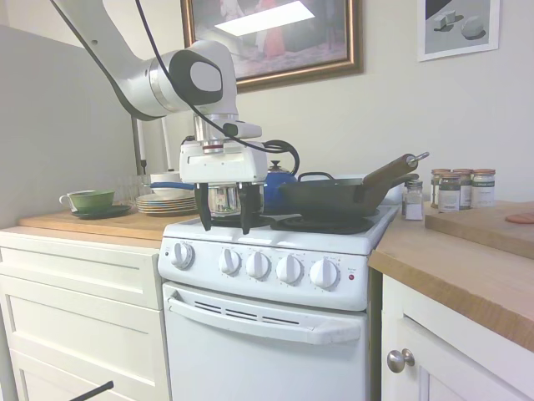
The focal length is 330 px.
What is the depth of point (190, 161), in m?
0.668
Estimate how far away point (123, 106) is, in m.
0.579
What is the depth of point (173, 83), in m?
0.504
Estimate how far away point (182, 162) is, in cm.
67.8
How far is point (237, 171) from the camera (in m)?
0.600
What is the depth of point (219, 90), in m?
0.560
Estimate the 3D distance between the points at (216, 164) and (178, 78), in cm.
17.6
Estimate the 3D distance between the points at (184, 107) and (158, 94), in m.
0.045
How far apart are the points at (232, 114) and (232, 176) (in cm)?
11.9
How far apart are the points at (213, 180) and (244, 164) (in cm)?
8.3
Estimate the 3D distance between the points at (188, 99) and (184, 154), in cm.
16.7
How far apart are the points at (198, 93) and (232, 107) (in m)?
0.097
